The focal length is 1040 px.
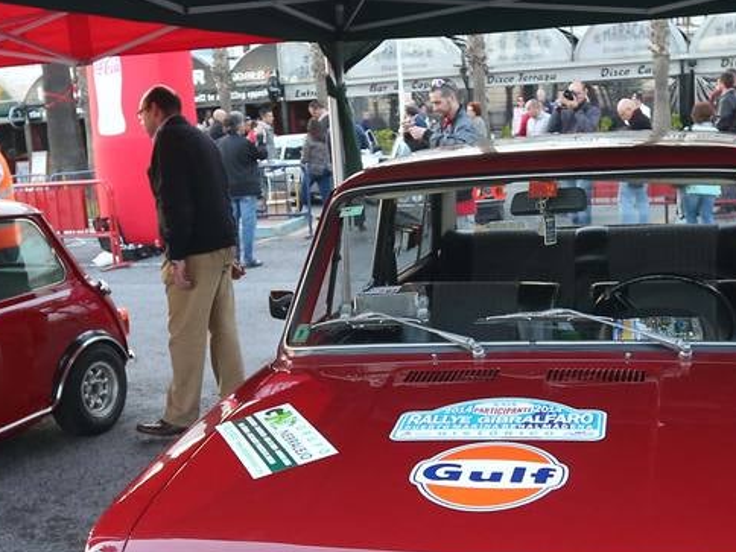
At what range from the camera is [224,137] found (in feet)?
43.3

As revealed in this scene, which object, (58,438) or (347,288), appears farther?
(58,438)

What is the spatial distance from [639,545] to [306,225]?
1459cm

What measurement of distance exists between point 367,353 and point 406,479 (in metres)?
0.88

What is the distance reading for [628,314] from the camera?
3418 mm

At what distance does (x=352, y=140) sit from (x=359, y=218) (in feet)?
10.2

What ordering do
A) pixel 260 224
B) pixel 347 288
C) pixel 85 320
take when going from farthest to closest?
1. pixel 260 224
2. pixel 85 320
3. pixel 347 288

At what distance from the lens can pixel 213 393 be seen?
7.27m

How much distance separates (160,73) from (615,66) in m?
15.4

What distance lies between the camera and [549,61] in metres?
27.9

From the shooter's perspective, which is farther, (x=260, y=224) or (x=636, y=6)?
(x=260, y=224)

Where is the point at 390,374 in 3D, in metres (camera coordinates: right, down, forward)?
(0.07, 0.29, 3.06)

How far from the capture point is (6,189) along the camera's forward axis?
9318mm

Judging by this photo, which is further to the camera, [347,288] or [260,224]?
[260,224]

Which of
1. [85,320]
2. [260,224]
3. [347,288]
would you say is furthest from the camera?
[260,224]

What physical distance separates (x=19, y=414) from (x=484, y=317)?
129 inches

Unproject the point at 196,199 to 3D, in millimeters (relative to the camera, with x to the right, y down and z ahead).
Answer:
(-960, -421, 5908)

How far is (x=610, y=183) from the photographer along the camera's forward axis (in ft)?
11.7

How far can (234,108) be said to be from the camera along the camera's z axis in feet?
95.2

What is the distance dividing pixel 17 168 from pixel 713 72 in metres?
17.0

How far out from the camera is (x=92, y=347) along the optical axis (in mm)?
6214

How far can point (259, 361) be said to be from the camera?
762 cm

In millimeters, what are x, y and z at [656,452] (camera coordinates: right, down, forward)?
(673, 413, 2408)
